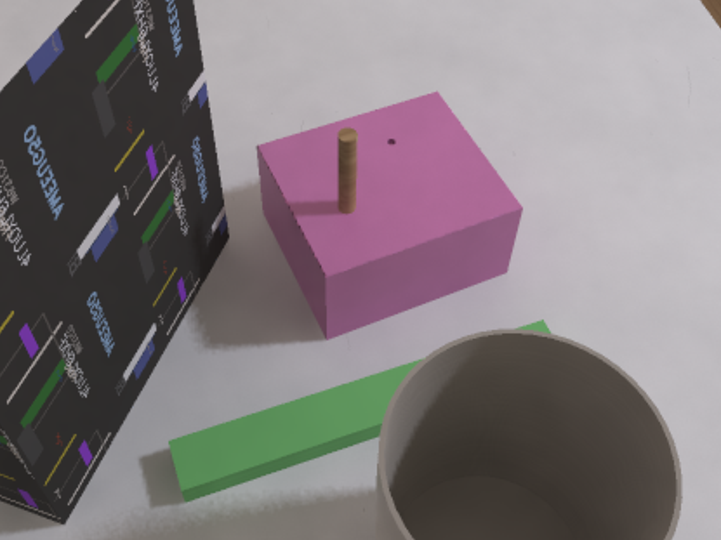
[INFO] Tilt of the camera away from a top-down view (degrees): 36
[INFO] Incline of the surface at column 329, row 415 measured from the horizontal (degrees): 0
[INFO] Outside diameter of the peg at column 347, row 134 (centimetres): 0.8
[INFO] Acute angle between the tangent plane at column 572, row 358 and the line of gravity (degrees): 0
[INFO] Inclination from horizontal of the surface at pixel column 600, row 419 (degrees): 89
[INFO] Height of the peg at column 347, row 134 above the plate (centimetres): 4.5
